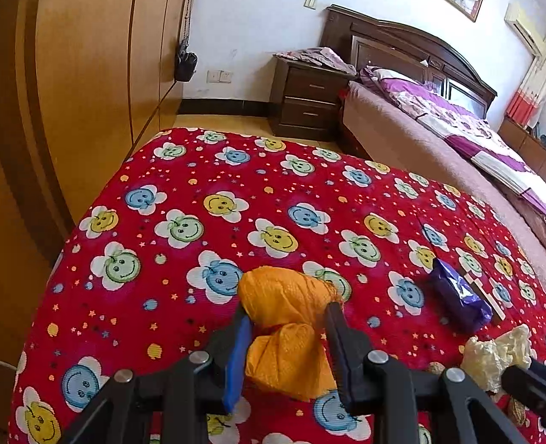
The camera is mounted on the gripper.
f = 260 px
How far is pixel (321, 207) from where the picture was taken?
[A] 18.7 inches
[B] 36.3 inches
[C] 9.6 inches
[C]
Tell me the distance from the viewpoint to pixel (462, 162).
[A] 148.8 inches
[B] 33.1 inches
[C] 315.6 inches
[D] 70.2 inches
[B]
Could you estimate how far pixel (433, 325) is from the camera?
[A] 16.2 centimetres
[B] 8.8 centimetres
[A]
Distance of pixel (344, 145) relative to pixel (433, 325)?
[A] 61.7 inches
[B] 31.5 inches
[A]
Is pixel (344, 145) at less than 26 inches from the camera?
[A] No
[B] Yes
[A]
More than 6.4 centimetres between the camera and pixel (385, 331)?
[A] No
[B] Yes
[B]
